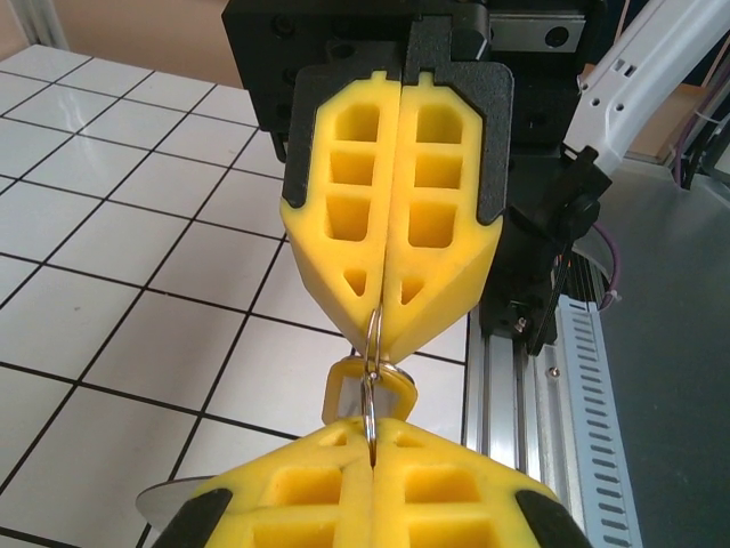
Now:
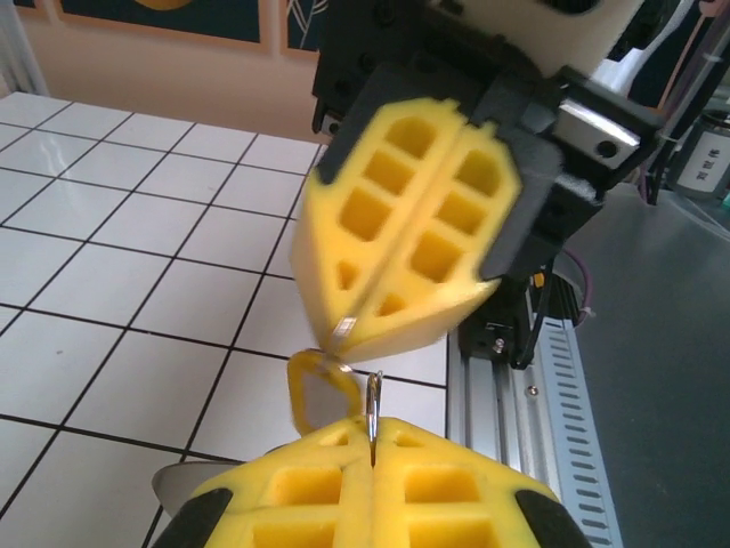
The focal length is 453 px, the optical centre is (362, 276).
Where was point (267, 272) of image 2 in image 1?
[286, 238]
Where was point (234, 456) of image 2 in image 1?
[251, 421]
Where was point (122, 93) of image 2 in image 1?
[142, 50]
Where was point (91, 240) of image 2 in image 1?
[110, 198]
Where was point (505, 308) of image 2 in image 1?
[530, 287]
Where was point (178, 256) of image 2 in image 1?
[197, 218]
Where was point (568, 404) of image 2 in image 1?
[590, 388]
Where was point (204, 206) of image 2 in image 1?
[224, 169]
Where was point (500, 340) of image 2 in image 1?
[522, 319]
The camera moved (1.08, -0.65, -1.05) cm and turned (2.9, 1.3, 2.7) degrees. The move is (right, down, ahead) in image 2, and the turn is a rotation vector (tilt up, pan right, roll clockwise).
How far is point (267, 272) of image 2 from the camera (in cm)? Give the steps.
In image 1: (286, 238)
Lens distortion: small
Without the rotation = (286, 238) rotated by (-2.9, -1.3, -2.7) degrees = (274, 265)
Parallax in x = 274 - 267 = 7 px, too small to triangulate
Depth: about 48.6 cm
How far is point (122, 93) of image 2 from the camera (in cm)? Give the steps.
In image 1: (142, 50)
Lens distortion: small
Without the rotation = (142, 50) rotated by (-2.9, -1.3, -2.7) degrees = (125, 86)
Parallax in y = 86 - 93 = -7 px, too small to triangulate
Depth: about 75.1 cm
